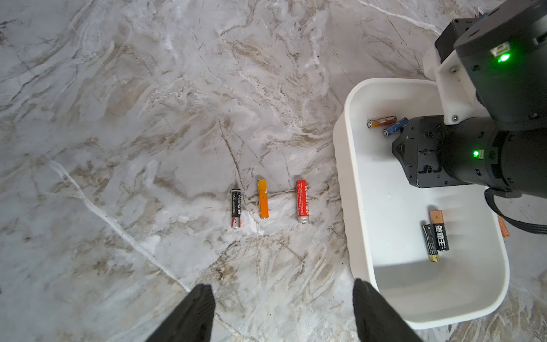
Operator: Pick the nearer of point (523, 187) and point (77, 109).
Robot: Point (523, 187)
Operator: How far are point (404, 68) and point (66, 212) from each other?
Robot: About 479 mm
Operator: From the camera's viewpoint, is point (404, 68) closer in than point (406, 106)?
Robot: No
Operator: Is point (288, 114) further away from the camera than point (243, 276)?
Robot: Yes
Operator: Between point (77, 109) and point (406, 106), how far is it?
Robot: About 410 mm
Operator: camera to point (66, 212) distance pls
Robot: About 236 mm
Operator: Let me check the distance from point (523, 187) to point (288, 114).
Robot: About 229 mm
